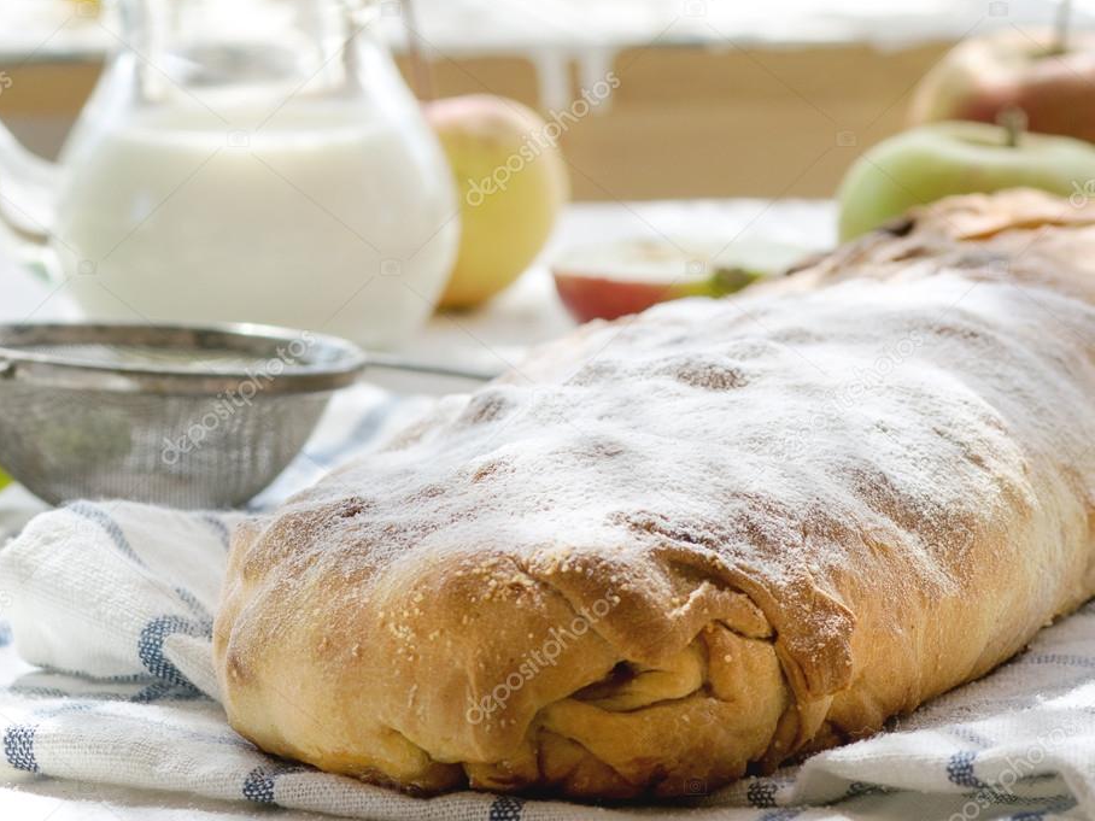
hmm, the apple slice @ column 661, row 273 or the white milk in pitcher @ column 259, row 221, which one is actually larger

white milk in pitcher

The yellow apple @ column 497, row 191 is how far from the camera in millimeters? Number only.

955

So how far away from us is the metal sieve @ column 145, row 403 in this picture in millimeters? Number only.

738

